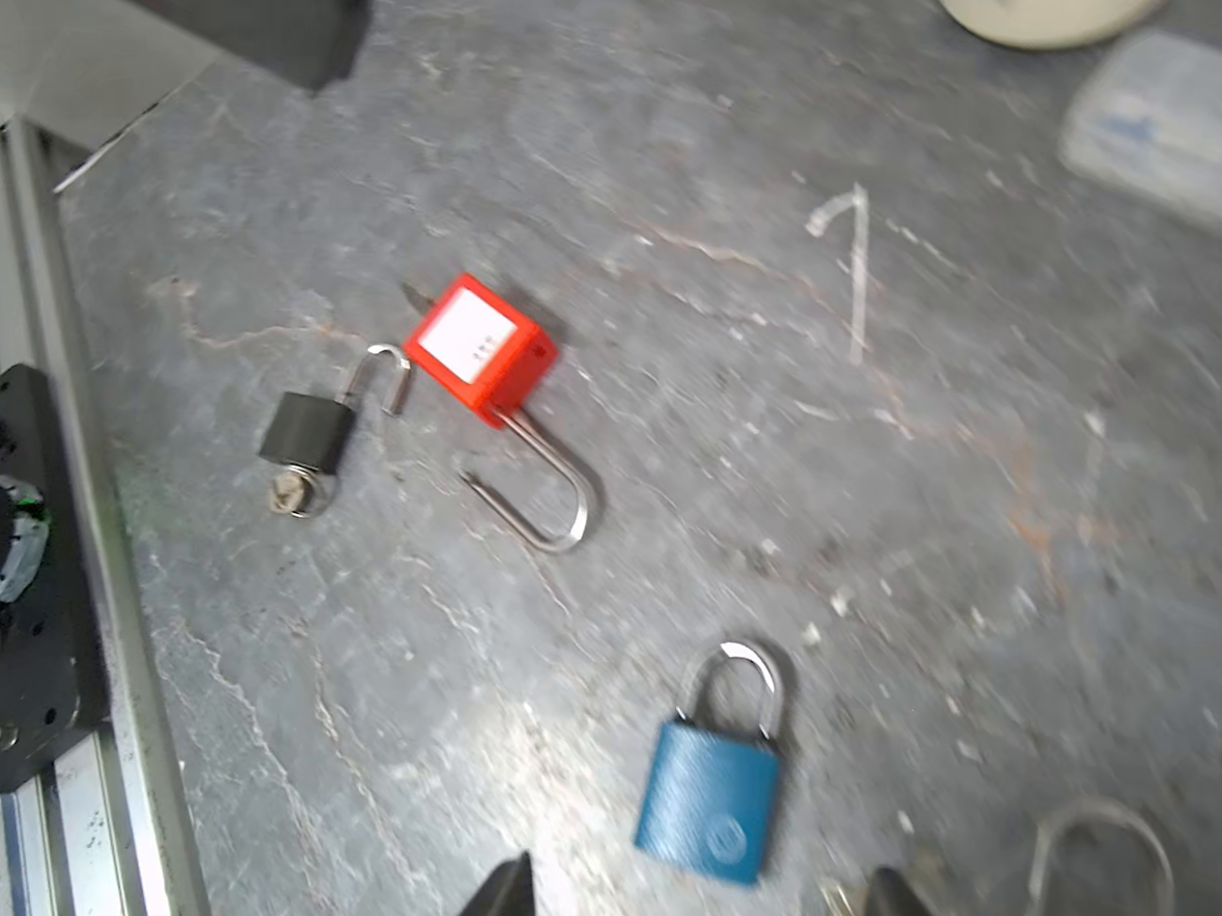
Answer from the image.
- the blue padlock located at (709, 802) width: 4 cm
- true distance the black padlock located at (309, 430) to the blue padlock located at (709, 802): 21 cm
